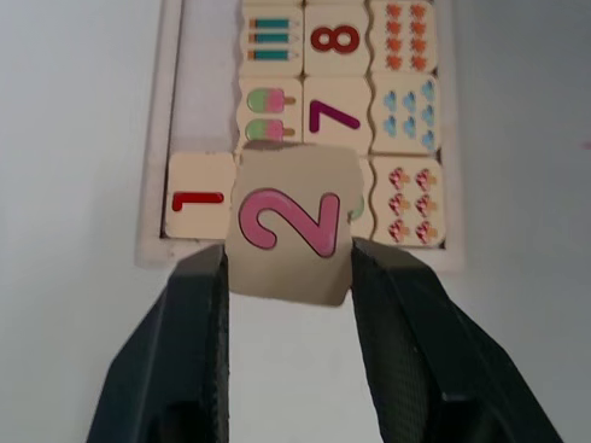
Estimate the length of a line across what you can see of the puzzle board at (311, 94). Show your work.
Physical size ≈ 12.9 cm
Opposite edges: (153, 94), (455, 94)
Size in the image = 455 - 153 = 302 px
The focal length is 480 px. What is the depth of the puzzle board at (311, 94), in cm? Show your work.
Depth = focal length · physical size / size in the image = 480 · 12.9 / 302 = 20.5 cm
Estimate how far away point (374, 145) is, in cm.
19.3
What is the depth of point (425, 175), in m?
0.190
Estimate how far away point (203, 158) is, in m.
0.195
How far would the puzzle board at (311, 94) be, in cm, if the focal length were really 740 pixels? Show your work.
Depth = focal length · physical size / size in the image = 740 · 12.9 / 302 = 31.6 cm
